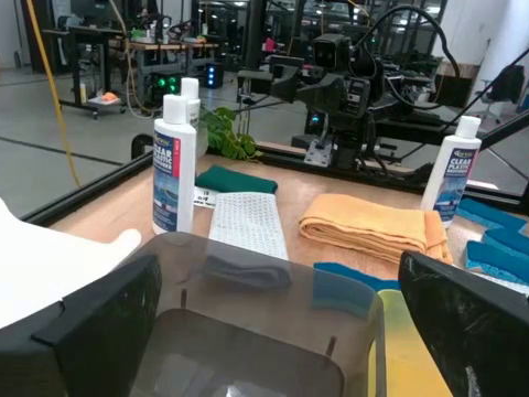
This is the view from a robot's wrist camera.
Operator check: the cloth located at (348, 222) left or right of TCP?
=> Confirmed: right.
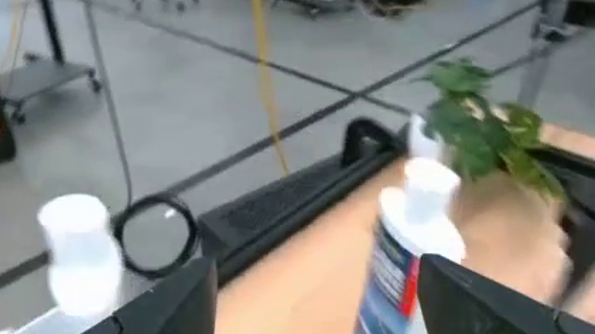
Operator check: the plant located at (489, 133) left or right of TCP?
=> Confirmed: right.
